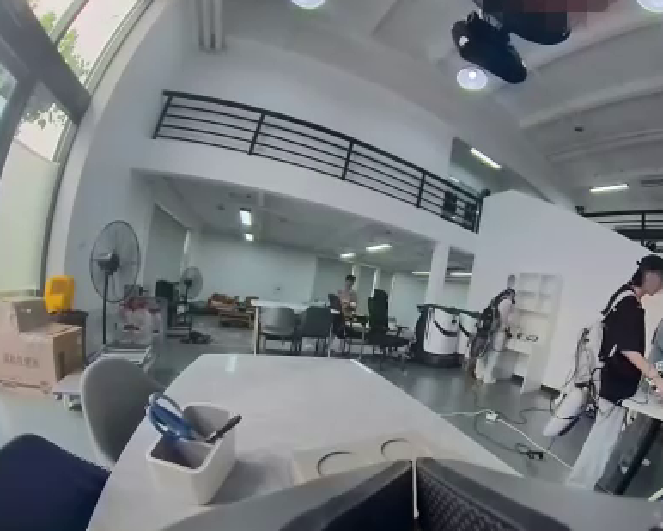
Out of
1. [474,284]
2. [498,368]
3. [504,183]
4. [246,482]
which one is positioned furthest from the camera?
[504,183]

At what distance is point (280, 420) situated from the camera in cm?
51.8

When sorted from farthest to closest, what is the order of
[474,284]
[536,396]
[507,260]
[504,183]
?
[504,183], [474,284], [507,260], [536,396]

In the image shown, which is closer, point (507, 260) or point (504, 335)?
point (504, 335)

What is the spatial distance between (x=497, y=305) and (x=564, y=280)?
109.2 cm

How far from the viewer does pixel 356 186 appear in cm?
428.0

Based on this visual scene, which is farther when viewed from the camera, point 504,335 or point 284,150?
point 284,150

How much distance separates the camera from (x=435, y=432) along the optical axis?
1.600ft

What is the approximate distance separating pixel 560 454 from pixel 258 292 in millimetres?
7111

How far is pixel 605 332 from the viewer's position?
849 mm

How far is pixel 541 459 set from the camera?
1142 millimetres

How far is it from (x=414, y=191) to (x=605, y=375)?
4.477 m

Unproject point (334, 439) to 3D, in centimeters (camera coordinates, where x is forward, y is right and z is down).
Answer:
(45.2, -1.2, 34.3)

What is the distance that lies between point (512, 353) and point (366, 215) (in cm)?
327.5

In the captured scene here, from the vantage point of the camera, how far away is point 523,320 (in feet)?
10.690

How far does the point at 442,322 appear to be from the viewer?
12.468 feet

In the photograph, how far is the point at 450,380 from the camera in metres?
3.058

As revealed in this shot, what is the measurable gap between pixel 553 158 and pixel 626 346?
717.7 cm

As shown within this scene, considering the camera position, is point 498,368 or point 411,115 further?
point 411,115

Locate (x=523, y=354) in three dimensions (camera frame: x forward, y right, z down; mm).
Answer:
(3144, 2972, 1322)

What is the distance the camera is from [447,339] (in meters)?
3.765

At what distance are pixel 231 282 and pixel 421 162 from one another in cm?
536.2

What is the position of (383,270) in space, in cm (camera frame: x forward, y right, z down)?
(774.4, 154.8, 13.0)
